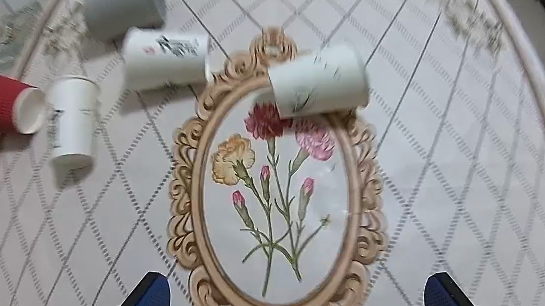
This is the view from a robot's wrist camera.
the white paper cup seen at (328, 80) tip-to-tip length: 9 cm
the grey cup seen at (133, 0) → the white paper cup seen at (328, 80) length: 27 cm
